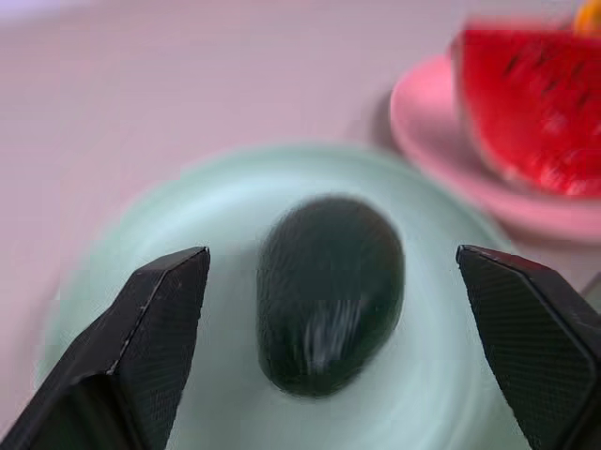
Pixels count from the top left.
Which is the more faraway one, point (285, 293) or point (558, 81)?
point (558, 81)

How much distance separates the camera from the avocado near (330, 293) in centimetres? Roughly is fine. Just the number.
12

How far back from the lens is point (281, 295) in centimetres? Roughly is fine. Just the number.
12

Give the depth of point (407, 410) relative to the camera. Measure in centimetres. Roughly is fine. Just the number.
14

